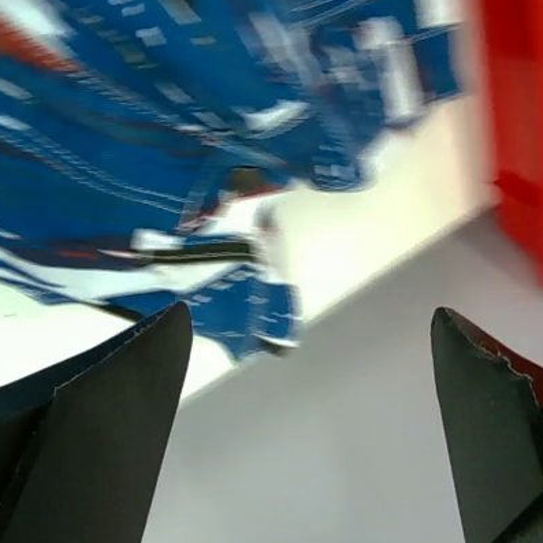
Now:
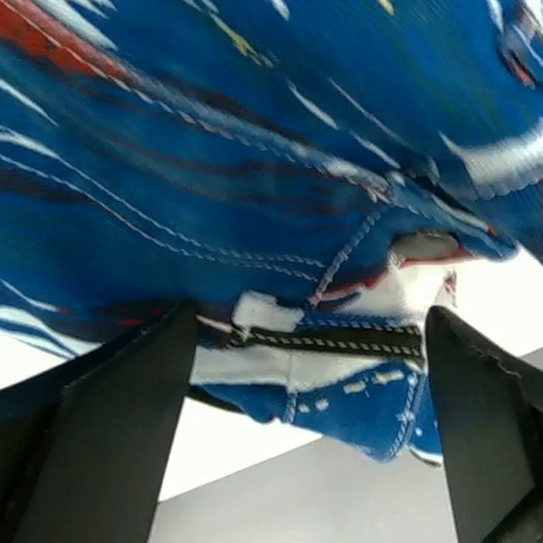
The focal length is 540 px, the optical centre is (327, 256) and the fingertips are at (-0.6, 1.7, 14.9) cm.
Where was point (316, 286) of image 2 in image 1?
[179, 217]
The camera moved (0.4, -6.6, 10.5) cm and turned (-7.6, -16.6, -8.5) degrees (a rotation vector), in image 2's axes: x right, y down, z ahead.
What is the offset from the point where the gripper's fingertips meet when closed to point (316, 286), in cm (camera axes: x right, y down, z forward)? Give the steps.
Match in image 1: (179, 217)
Lens distortion: small
Without the rotation = (179, 217) rotated by (7.6, 16.6, 8.5) degrees = (350, 136)
Shift in y = 136 - 286 = -150 px
Pixels from centre = 136 - 256 = -120 px
Depth = (focal length × move down - pixels from centre × move ahead) / shift = (540 × (-6.6) - (-120) × 10.5) / (-150) = (-3564 - (-1260)) / (-150) = -2304 / (-150) = 15.4 cm
Right of the camera = (x - centre x) × depth / focal length = (316 - 327) × 15.4 / 540 = -0.3 cm
Down from the camera = (y - centre y) × depth / focal length = (286 - 256) × 15.4 / 540 = 0.9 cm
Offset = (right, down, depth) - fingertips = (-0.3, 0.9, 15.4) - (-0.6, 1.7, 14.9) = (0.3, -0.8, 0.5) cm
Between the fingers? maybe
